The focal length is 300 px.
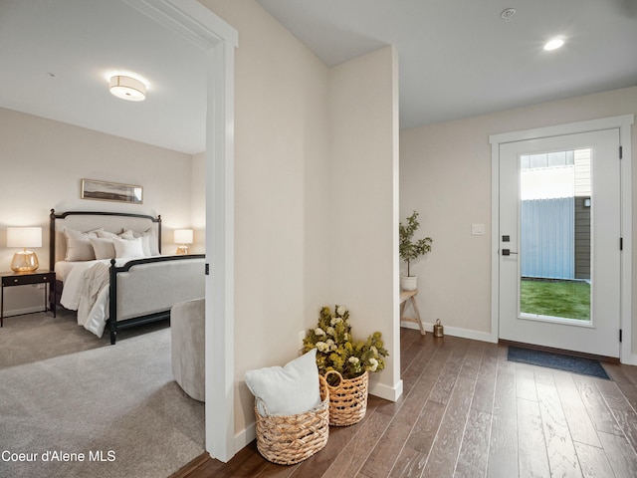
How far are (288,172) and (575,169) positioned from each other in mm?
2748

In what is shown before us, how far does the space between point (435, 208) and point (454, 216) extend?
0.23 meters

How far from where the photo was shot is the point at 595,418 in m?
1.82

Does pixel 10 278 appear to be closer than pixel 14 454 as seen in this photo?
No

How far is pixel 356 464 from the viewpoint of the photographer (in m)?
1.46

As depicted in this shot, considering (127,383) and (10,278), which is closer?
(127,383)

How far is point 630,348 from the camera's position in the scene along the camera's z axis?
261 centimetres

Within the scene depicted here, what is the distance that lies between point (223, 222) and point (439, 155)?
2.86 metres

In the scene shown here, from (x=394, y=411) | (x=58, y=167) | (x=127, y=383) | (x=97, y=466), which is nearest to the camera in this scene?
(x=97, y=466)

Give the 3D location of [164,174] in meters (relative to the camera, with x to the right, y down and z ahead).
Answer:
(-2.82, -1.18, 5.52)

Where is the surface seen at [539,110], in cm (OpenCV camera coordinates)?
(217, -127, 296)

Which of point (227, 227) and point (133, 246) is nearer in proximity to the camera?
point (227, 227)

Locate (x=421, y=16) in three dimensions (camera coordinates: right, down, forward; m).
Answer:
(0.61, -1.32, 1.79)

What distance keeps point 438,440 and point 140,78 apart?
381 cm

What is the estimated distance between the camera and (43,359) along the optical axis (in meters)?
2.65

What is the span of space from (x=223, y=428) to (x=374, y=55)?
2485mm

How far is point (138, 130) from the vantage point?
181 inches

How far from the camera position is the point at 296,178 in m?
2.00

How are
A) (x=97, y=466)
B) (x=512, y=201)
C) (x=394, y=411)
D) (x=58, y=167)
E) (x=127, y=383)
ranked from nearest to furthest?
(x=97, y=466)
(x=394, y=411)
(x=127, y=383)
(x=512, y=201)
(x=58, y=167)

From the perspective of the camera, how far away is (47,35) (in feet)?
7.47

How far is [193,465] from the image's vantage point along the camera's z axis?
1.47 m

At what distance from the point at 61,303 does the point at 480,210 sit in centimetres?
505

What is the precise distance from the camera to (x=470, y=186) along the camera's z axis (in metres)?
3.29
